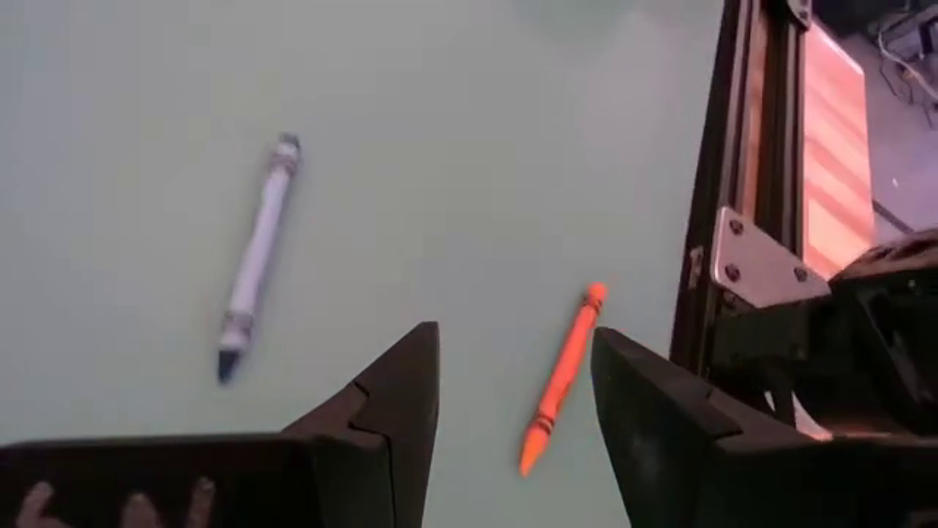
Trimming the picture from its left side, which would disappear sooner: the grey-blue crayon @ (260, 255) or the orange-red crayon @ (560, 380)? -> the grey-blue crayon
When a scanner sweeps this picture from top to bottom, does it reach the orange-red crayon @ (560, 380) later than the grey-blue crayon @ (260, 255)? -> yes
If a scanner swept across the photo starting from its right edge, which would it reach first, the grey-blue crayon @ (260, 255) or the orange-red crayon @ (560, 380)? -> the orange-red crayon
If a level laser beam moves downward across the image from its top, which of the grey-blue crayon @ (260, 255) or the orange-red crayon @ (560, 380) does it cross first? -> the grey-blue crayon
